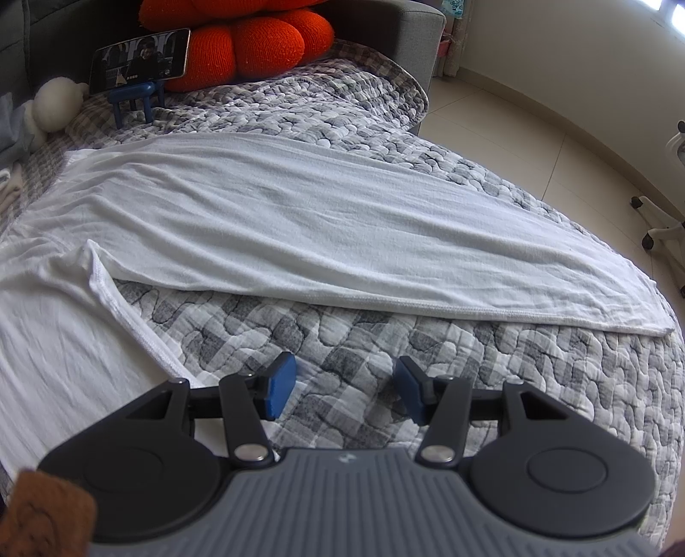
**Question:** Tell me the distance between the point at (587, 322) and the point at (251, 154). Use cm. Leave out the unit.
**Answer:** 30.3

**Question:** What's the spatial distance between the point at (512, 227) and the point at (296, 136)? Use cm. Leave out the unit.
**Answer:** 20.8

**Question:** Are the camera and the point at (512, 227) separated by more than 40 centimetres? True or false?
**Answer:** false

